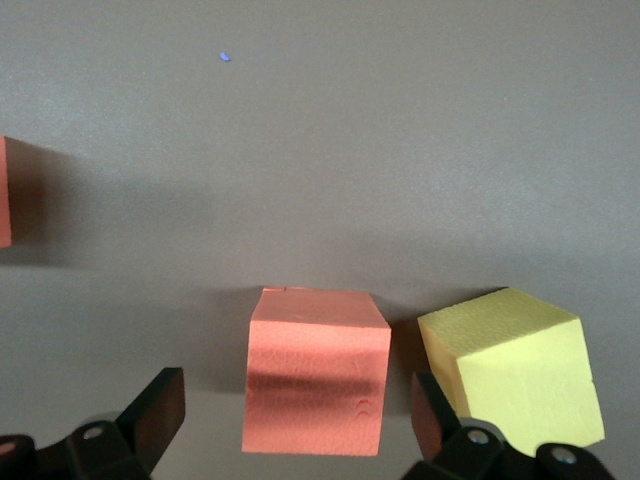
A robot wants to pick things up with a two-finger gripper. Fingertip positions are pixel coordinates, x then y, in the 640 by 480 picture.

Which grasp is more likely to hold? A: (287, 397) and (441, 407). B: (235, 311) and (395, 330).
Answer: B

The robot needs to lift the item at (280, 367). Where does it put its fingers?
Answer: [[231, 357], [394, 366]]

